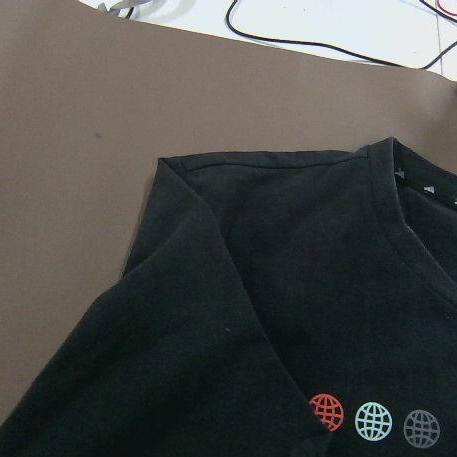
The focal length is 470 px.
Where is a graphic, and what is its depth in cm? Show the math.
Position in the image: (328, 409)
Edge pixels: (315, 395), (341, 424)
Apparent size = √((341 − 315)² + (424 − 395)²) = 39 px
Real size ≈ 1.8 cm
Depth = focal length × real size / apparent size = 470 × 1.8 / 39 = 21.7 cm
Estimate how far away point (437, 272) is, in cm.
27.0
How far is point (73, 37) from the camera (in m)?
0.333
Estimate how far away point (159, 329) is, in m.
0.225
